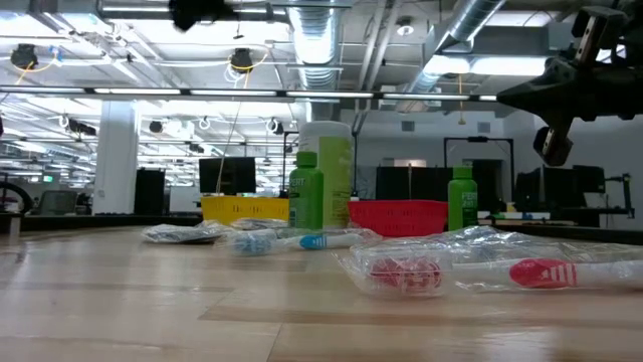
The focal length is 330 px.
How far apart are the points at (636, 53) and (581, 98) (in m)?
0.097
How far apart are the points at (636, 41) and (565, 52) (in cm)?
6.8
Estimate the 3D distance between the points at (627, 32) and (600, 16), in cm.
11.7
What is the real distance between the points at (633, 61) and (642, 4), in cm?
6.4
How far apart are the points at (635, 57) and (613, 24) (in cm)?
13.2
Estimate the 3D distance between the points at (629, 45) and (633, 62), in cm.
2.5
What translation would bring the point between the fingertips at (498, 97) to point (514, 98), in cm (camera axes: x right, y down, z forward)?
1.3, 0.4, -1.1
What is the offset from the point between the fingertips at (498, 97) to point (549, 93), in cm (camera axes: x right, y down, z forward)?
4.2, 0.3, -3.0
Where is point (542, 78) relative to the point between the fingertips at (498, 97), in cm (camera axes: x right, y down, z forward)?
4.7, -1.9, -1.1
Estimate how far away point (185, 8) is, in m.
0.388
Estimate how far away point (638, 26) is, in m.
0.387
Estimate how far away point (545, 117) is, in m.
0.396
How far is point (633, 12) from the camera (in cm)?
39.3
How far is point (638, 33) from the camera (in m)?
0.387
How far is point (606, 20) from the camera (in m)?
0.325
